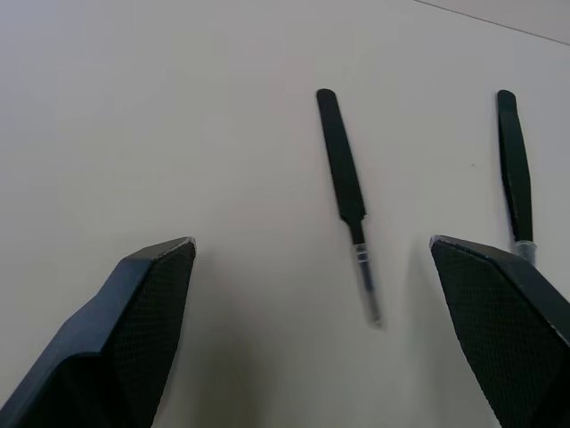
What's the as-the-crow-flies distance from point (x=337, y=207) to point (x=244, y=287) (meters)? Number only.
0.042
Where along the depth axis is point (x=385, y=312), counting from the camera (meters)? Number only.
0.102
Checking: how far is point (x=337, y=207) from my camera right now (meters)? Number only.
0.120
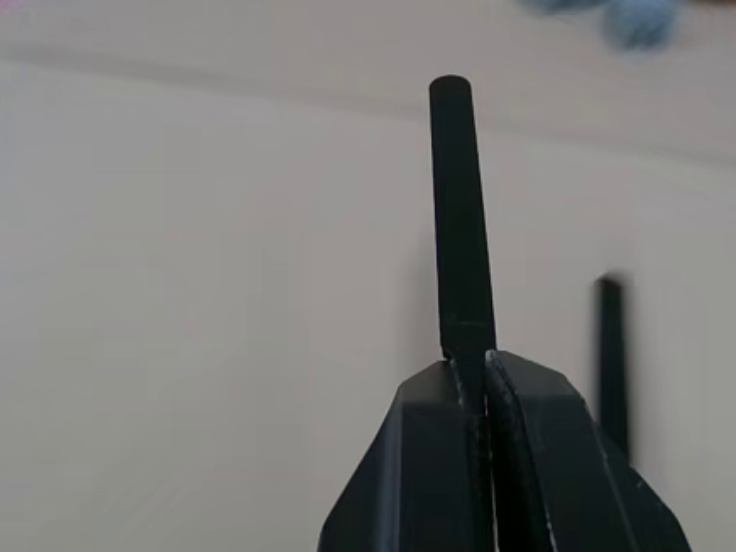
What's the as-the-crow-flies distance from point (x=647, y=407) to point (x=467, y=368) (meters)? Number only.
0.071
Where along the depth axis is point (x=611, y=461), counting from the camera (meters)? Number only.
0.066
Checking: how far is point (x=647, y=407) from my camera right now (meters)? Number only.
0.144
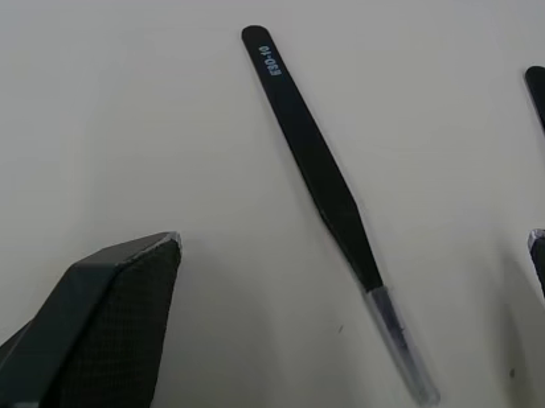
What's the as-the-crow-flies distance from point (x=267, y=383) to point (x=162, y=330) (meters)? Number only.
0.021
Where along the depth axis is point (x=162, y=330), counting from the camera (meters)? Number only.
0.094
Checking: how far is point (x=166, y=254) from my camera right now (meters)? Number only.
0.096
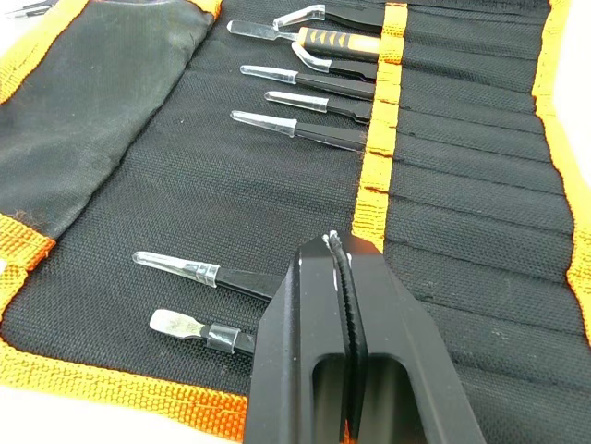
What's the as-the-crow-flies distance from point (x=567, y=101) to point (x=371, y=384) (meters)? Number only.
0.170
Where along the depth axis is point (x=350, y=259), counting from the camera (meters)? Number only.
0.081
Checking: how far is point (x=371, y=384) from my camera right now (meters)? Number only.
0.059
